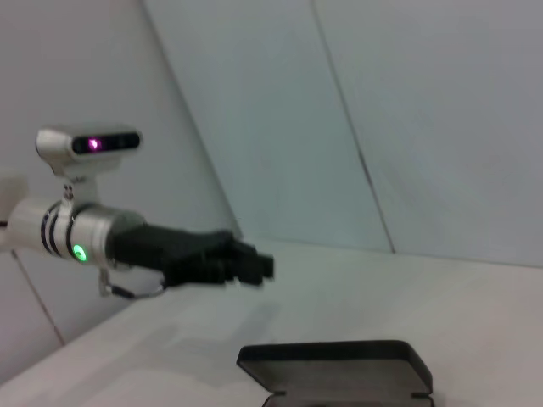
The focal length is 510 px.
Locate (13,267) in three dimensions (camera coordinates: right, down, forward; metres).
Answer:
(-0.429, 0.102, 0.844)

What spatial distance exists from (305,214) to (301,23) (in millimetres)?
306

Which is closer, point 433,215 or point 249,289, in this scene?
point 433,215

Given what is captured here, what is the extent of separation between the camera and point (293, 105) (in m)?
0.756

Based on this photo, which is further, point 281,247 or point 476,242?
point 281,247

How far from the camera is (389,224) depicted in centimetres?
70.9

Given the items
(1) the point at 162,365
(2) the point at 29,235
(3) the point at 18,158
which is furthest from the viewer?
(3) the point at 18,158

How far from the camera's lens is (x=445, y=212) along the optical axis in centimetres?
62.4

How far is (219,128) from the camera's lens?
94.2 centimetres

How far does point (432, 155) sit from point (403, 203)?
0.089m

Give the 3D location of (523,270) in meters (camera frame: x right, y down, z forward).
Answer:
(0.271, 0.073, 0.572)

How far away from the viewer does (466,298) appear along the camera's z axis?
1.864 ft

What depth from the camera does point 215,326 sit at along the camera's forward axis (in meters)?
0.726

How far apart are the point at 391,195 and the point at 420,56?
19.1 cm

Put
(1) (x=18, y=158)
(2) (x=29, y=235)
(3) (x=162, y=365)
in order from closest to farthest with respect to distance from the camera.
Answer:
1. (2) (x=29, y=235)
2. (3) (x=162, y=365)
3. (1) (x=18, y=158)

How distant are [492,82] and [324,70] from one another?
23.3 cm

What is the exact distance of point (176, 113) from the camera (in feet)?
3.280

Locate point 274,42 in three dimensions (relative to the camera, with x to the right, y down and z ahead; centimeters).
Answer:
(-0.4, -23.0, 73.1)

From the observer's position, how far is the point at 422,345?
0.521m

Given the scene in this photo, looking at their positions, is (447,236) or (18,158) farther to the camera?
(18,158)

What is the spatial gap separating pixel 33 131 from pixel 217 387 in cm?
54.9

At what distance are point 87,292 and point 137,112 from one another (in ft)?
1.112

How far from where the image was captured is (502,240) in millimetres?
580
